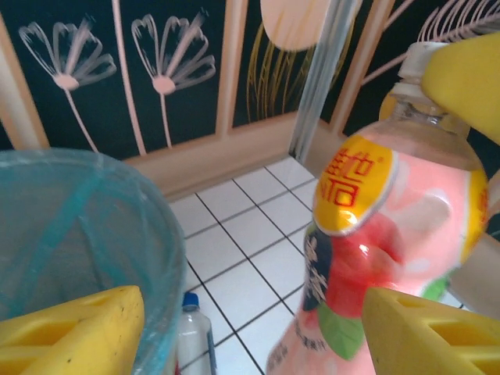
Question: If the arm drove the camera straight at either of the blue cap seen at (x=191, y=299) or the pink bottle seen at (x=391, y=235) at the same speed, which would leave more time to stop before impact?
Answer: the blue cap

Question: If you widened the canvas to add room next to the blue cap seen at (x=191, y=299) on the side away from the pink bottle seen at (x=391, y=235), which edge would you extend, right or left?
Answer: left

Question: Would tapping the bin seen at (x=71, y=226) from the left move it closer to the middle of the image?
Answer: yes

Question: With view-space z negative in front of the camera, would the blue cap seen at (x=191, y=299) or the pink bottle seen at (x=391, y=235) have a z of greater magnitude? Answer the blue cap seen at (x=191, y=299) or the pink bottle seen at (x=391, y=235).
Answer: the blue cap

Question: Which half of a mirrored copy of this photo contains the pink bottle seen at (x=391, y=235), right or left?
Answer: left

